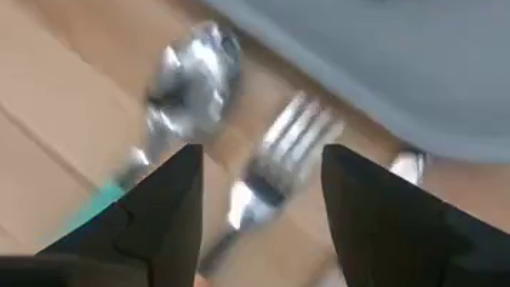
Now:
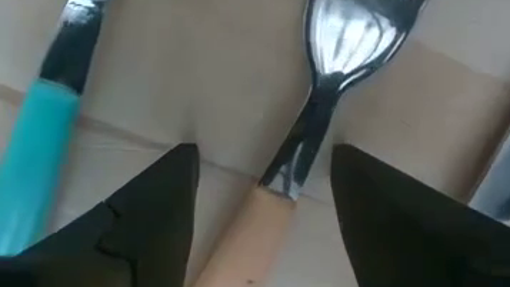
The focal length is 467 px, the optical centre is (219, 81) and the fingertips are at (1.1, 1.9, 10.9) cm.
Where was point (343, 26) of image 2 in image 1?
[248, 197]
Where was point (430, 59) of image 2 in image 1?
[289, 231]
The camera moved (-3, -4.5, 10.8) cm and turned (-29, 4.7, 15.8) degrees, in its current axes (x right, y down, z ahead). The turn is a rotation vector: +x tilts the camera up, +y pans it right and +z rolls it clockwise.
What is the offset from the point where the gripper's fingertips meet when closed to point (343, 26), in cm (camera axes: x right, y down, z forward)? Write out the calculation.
Match in image 1: (248, 197)
Lens distortion: small
Without the rotation = (248, 197) rotated by (29, -4.7, -15.8) degrees = (207, -49)
Parallax in x = 207 - 343 = -136 px
Pixels from centre = 207 - 219 = -12 px
Depth = (focal length * move right - pixels from centre * move ahead) / parallax = (467 * (-3) - (-12) * 10.8) / (-136) = (-1401 - (-129.6)) / (-136) = -1271.4 / (-136) = 9.3 cm
Right of the camera = (x - centre x) * depth / focal length = (343 - 219) * 9.3 / 467 = 2.5 cm
Down from the camera = (y - centre y) * depth / focal length = (26 - 81) * 9.3 / 467 = -1.1 cm
Offset = (right, down, depth) - fingertips = (2.5, -1.1, 9.3) - (1.1, 1.9, 10.9) = (1.4, -3.0, -1.6) cm
If I closed now, would that point be between the fingertips? no
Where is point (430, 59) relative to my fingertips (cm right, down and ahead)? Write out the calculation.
Match in image 1: (289, 231)
Lens distortion: small
Without the rotation = (289, 231) rotated by (29, -4.7, -15.8) degrees = (253, -28)
Parallax in x = 253 - 430 = -177 px
Pixels from centre = 253 - 219 = 34 px
Depth = (focal length * move right - pixels from centre * move ahead) / parallax = (467 * (-3) - 34 * 10.8) / (-177) = (-1401 - 367.2) / (-177) = -1768.2 / (-177) = 10.0 cm
Right of the camera = (x - centre x) * depth / focal length = (430 - 219) * 10.0 / 467 = 4.5 cm
Down from the camera = (y - centre y) * depth / focal length = (59 - 81) * 10.0 / 467 = -0.5 cm
Offset = (right, down, depth) - fingertips = (4.5, -0.5, 10.0) - (1.1, 1.9, 10.9) = (3.4, -2.4, -0.9) cm
If I closed now, would that point be between the fingertips? no
